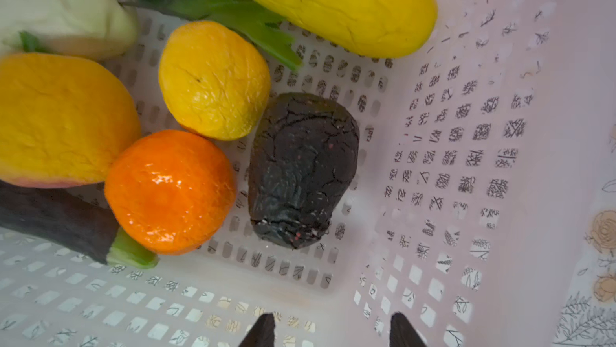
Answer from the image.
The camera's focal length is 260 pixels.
Operator: After mirroring the image left-to-right, on which side of the gripper, right or left, would the yellow round fruit at x=214, y=75 sit?
Robot: right
Operator: Going straight to the yellow toy fruit at x=49, y=122 from the orange fruit at x=169, y=181, does the wrist move toward the image's right or left side?
Robot: left
Operator: From the viewpoint of someone looking back toward the camera, is the yellow round fruit at x=214, y=75 left of the yellow toy fruit at x=49, y=122?
Robot: yes
Operator: Which direction, right or left, would you tug the orange fruit at x=169, y=181 to get it nearer the middle of the image?
Robot: right
Operator: Trimming the picture strip by strip from its bottom, does the yellow toy fruit at x=49, y=122 survive longer than the orange fruit at x=169, y=181?
Robot: yes
